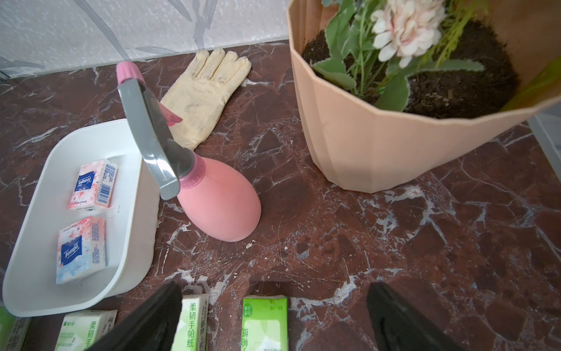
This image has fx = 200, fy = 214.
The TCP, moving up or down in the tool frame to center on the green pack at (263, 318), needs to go 14.2cm down.
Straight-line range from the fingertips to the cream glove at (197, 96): 38.8cm.
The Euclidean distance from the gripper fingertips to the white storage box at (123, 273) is 23.0cm.
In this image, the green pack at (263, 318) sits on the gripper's left.
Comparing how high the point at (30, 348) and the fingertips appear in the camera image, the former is lower.
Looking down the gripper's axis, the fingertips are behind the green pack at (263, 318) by 6.8cm.
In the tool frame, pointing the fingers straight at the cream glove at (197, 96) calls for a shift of 15.6cm left and 4.5cm up.
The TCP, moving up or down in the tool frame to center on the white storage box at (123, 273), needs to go 11.1cm down.
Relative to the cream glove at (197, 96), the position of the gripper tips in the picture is lower.
